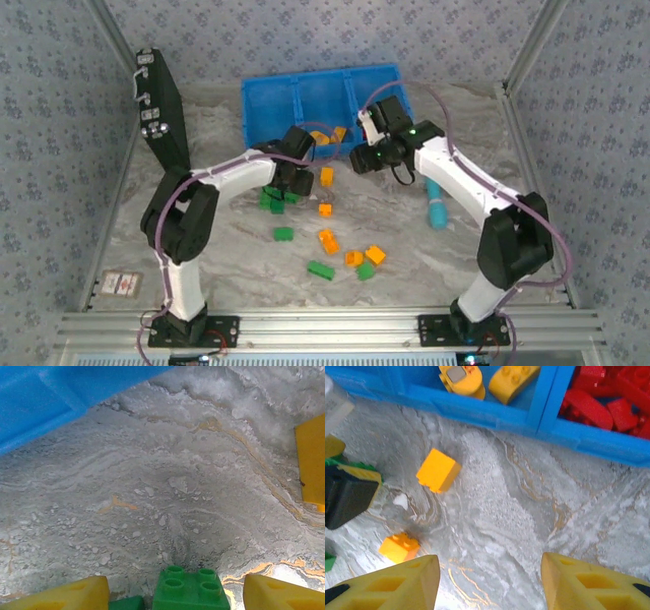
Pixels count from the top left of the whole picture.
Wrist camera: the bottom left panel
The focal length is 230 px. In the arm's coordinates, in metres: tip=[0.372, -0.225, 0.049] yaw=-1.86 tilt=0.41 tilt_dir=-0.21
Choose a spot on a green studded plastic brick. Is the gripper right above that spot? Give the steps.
Green studded plastic brick: at (190, 604)
Where the gripper would land: (175, 579)
Offset right in the picture ~ 0.006 m
Offset up in the picture ~ -0.007 m
Picture right, in the arm's axes = (cos(yaw), sin(yaw)) = (cos(-1.86), sin(-1.86)) = (-0.285, -0.958)
Picture up, in the arm's axes = (-sin(yaw), cos(yaw)) = (0.958, -0.285)
Move = offset right * picture right + offset up * picture up = 0.006 * (-0.285, -0.958) + (-0.007) * (0.958, -0.285) = (-0.008, -0.004) m
Goal = tip + move = (0.372, -0.225) + (-0.008, -0.004) = (0.364, -0.229) m
Length of the move = sqrt((-0.008)**2 + (-0.004)**2) = 0.009 m
Lined up (within 0.02 m)? 0.009 < 0.02, so yes
